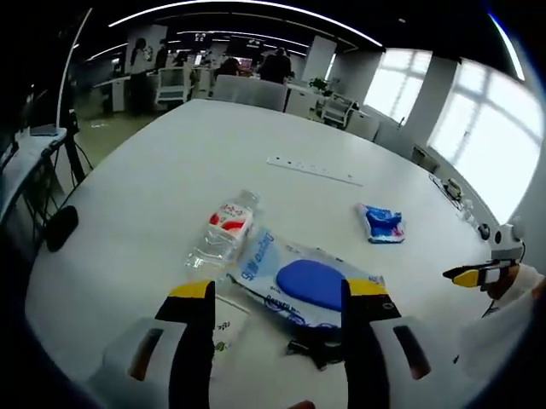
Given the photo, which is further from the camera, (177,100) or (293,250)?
(177,100)

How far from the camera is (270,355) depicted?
0.492 feet

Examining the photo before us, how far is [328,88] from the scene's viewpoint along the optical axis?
3.062 meters

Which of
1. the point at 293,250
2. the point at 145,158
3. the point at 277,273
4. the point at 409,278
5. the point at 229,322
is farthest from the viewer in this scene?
the point at 145,158

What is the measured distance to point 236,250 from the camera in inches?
7.99

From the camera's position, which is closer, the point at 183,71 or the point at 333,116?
the point at 183,71

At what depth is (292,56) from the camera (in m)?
4.297

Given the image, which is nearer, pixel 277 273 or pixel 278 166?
pixel 277 273

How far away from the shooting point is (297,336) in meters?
0.167

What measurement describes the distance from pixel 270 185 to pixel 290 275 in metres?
0.217

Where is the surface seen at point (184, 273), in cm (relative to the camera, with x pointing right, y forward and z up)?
(-12.2, 19.9, -9.3)

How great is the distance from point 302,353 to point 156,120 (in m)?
0.780

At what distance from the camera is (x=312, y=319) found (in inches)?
6.44

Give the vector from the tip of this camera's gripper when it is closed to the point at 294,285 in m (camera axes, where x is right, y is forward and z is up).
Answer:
(0.022, 0.075, -0.048)

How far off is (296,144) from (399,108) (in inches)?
134.06

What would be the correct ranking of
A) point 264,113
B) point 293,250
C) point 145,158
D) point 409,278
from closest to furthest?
point 293,250 → point 409,278 → point 145,158 → point 264,113

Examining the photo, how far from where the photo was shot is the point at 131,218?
225 millimetres

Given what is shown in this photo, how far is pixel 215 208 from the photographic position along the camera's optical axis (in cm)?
29.7

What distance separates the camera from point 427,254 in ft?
1.155

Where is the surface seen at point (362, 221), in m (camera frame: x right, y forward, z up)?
(0.188, 0.373, -0.044)

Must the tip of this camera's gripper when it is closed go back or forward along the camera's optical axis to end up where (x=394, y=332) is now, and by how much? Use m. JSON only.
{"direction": "back", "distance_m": 0.082}

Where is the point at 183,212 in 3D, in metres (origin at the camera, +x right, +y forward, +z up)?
(-0.156, 0.270, -0.017)

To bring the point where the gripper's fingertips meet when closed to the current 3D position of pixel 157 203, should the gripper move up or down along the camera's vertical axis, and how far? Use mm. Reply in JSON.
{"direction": "up", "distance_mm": 49}

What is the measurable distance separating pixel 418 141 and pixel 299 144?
9.056 feet

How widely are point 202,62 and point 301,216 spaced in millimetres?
3994

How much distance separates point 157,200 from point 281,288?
10.00 inches

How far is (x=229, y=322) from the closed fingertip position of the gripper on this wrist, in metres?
0.070
